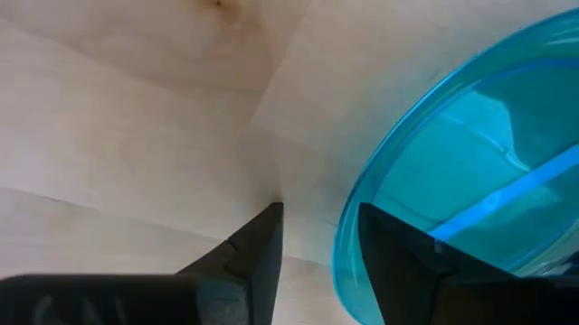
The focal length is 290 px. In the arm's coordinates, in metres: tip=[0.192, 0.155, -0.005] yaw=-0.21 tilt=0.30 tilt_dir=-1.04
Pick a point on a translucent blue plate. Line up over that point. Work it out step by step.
Translucent blue plate: at (471, 172)
Spot straight below the gripper: (319, 213)
Gap right in the image ≈ 0.061 m
Gap up in the image ≈ 0.011 m
Image right, in the arm's axes = (cos(yaw), sin(yaw)) = (cos(-0.21), sin(-0.21)) = (0.978, -0.208)
Image up, in the arm's axes = (-sin(yaw), cos(yaw)) = (0.208, 0.978)
Move = gap right × image right + gap up × image up = 0.061 × (0.978, -0.208) + 0.011 × (0.208, 0.978) = (0.062, -0.002) m
Goal = tip + move = (0.192, 0.155) + (0.062, -0.002) = (0.254, 0.153) m
Length of the move = √(0.062² + (-0.002)²) = 0.062 m
Lined up before moving (within 0.02 m)? 0.062 ≥ 0.02, so no
